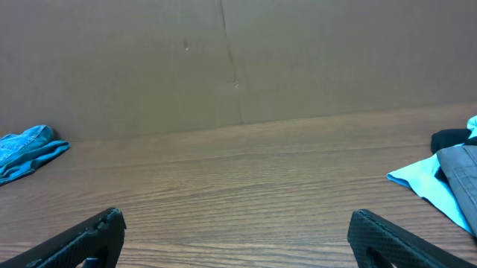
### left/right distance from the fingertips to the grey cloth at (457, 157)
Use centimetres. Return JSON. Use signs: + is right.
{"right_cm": 29.5}

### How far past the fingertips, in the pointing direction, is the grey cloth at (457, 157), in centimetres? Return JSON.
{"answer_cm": 20.8}

